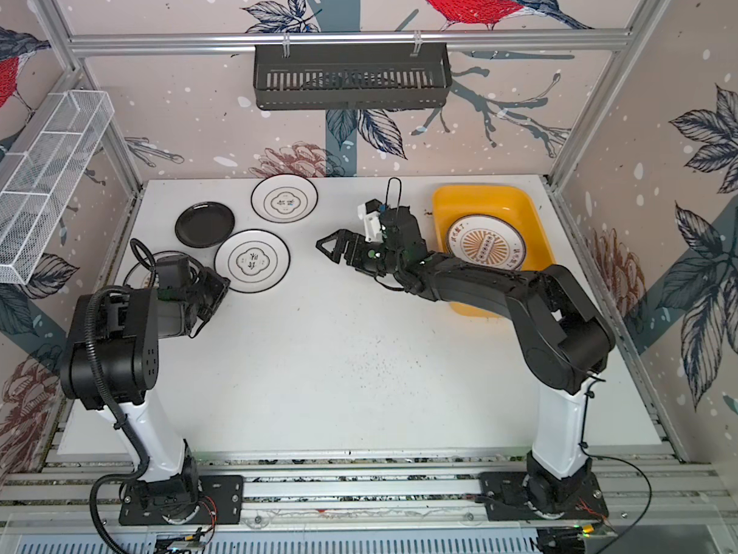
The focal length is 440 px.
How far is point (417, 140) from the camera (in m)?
1.180
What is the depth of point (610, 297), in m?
1.047
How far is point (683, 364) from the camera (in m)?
0.829
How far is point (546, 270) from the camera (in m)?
0.569
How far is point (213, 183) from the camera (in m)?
1.228
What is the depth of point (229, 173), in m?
1.250
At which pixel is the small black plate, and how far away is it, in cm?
(204, 224), 112.7 cm
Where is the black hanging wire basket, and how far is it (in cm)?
(393, 81), 106.6 cm
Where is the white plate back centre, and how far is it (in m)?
(278, 198), 1.184 m
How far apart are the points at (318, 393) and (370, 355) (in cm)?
13.0
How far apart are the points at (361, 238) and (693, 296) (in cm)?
60.4
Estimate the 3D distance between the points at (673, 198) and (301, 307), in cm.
75.8
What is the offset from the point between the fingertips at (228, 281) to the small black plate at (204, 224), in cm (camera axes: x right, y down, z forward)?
-8.5, -13.0, 11.3
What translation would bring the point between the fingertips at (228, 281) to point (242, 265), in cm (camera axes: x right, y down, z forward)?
2.7, -3.3, 3.0
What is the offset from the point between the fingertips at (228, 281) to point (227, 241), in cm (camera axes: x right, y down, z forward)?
-1.5, -8.8, 5.5
